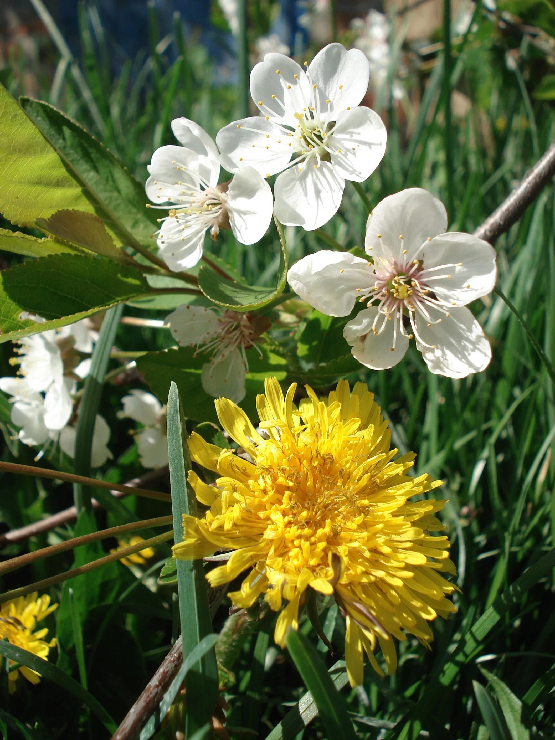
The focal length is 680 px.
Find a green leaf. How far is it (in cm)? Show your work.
Pixel: (191, 577)
Opposite edges: (170, 385), (203, 725)
Apparent size = sqrt((203 - 170)^2 + (725 - 385)^2) = 342 px
Physical size: about 3.8 cm
Depth = focal length * physical size / apparent size = 680 * 3.8 / 342 = 7.6 cm
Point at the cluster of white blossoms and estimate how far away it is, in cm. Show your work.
Pixel: (266, 148)
Opposite edges: (157, 239), (368, 81)
Apparent size = sqrt((368 - 157)^2 + (239 - 81)^2) = 264 px
Physical size: about 3.8 cm
Depth = focal length * physical size / apparent size = 680 * 3.8 / 264 = 9.8 cm
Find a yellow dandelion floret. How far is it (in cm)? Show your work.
Pixel: (324, 520)
Opposite edges: (215, 402), (431, 640)
Apparent size = sqrt((431 - 215)^2 + (640 - 402)^2) = 321 px
Physical size: about 3.8 cm
Depth = focal length * physical size / apparent size = 680 * 3.8 / 321 = 8.0 cm
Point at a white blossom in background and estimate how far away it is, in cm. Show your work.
Pixel: (407, 287)
Opposite edges: (309, 255), (488, 343)
Apparent size = sqrt((488 - 309)^2 + (343 - 255)^2) = 199 px
Physical size: about 2.7 cm
Depth = focal length * physical size / apparent size = 680 * 2.7 / 199 = 9.2 cm
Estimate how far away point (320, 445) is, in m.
0.084
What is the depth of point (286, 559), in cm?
7.7
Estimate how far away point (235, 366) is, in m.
0.104
